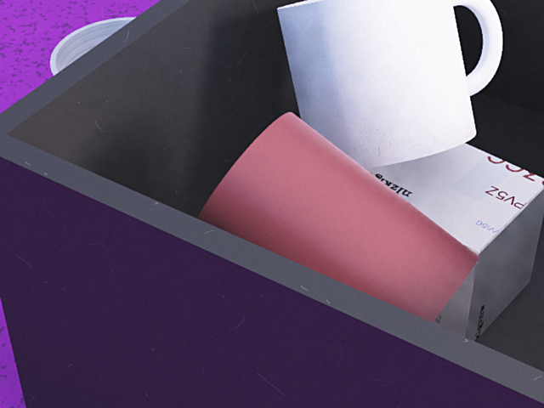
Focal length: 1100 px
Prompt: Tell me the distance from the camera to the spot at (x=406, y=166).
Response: 571 mm

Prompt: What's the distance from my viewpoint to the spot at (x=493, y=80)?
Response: 734 mm

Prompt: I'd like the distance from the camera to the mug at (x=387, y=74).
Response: 499 mm

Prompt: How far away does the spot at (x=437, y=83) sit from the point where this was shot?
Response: 507 mm

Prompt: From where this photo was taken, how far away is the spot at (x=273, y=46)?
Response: 602 mm

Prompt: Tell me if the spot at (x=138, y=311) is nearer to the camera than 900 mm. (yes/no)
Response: Yes

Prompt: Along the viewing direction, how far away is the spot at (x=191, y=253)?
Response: 392 mm

